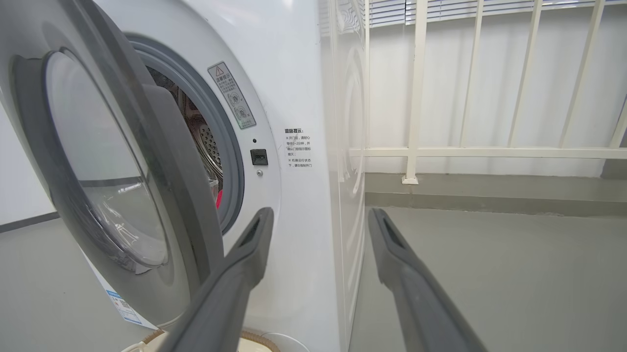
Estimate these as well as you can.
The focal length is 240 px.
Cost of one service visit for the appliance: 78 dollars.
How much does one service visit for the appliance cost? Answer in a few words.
78 dollars

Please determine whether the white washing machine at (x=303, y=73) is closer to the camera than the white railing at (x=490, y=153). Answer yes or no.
yes

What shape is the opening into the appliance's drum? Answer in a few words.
Round, like a circle

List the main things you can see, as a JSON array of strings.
["washing machine", "washing machine door", "warning label", "railing", "wall", "floor", "gripper fingers"]

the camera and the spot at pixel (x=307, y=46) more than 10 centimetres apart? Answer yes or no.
yes

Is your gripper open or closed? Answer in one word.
Open

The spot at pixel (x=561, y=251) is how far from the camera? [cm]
67.3

